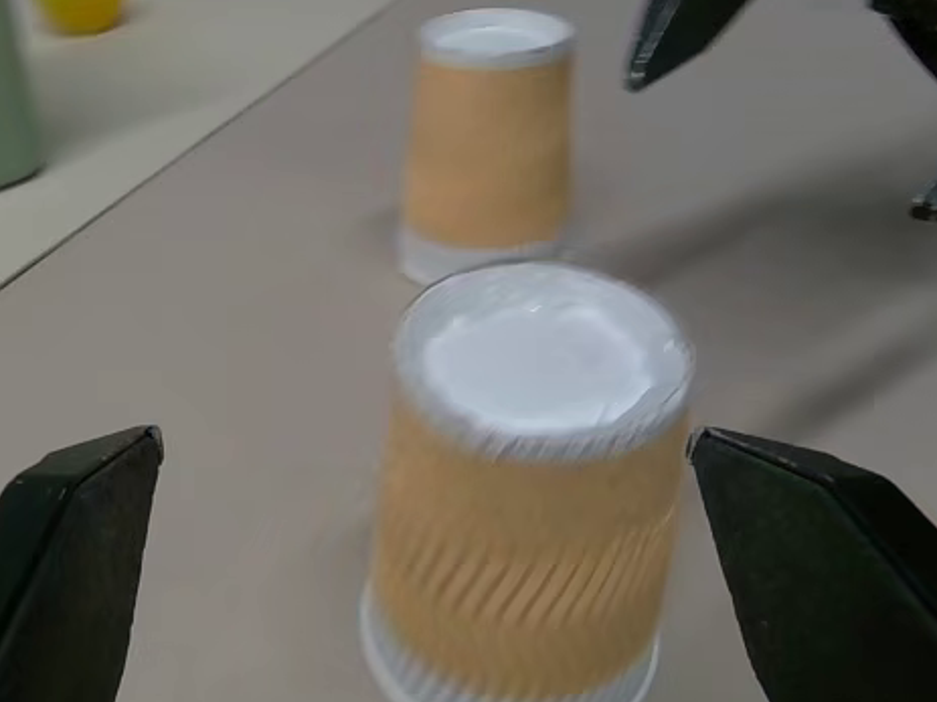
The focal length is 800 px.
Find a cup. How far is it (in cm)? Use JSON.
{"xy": [527, 524], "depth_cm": 15.1}
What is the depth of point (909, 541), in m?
0.070
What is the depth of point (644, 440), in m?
0.145
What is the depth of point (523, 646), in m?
0.166
